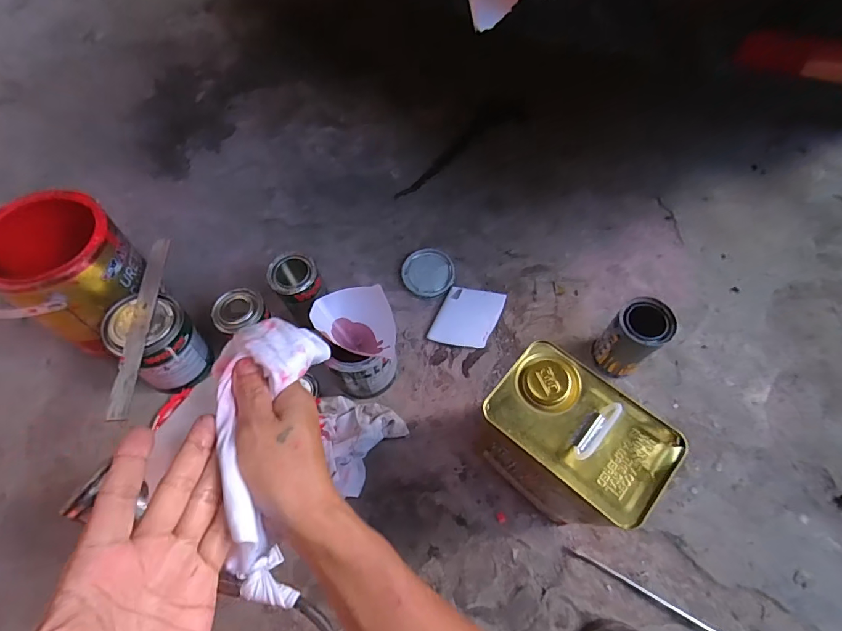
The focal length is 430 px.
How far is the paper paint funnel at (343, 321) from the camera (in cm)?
59.2
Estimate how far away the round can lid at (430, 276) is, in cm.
76.7
